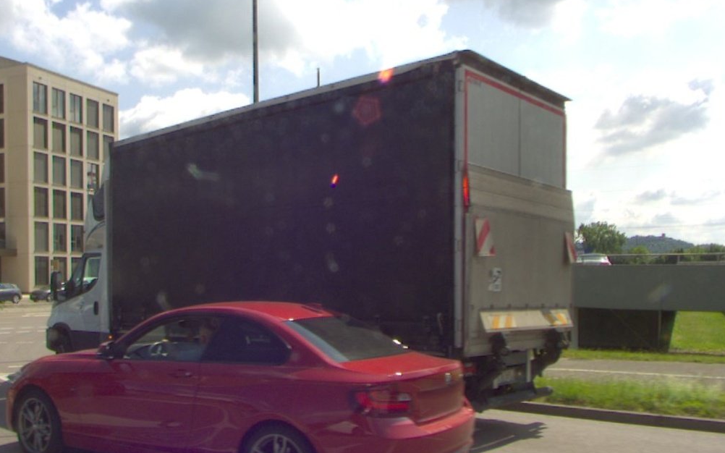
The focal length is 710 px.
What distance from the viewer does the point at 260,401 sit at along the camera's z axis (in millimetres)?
4829

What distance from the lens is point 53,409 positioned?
5.81 meters

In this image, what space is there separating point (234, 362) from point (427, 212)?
2.90 metres

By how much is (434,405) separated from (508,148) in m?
3.55

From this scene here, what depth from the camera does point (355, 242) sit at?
7.80m

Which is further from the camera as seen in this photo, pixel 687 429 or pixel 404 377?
pixel 687 429

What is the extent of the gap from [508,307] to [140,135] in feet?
19.7

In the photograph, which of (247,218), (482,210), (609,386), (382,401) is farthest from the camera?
(609,386)

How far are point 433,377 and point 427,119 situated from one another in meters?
3.31

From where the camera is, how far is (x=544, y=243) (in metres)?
8.02

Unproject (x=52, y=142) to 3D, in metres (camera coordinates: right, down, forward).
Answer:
(-33.26, -8.74, 73.77)

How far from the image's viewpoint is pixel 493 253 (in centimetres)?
706

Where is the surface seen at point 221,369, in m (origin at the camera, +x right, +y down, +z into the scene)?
(-1.04, 1.01, 5.09)

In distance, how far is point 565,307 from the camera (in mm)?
8536

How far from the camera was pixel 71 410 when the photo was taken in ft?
18.7

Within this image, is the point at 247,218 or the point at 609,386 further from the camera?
the point at 609,386

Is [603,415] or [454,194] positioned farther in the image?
[603,415]

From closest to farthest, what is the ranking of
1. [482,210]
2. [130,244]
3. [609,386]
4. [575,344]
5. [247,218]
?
[482,210] → [575,344] → [247,218] → [609,386] → [130,244]

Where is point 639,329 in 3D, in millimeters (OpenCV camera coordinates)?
(11428, 4200, 31093)

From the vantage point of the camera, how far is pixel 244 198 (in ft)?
29.5

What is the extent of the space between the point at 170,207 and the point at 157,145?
3.06 ft

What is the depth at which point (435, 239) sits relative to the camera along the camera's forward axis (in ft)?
23.7

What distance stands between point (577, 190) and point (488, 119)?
210cm
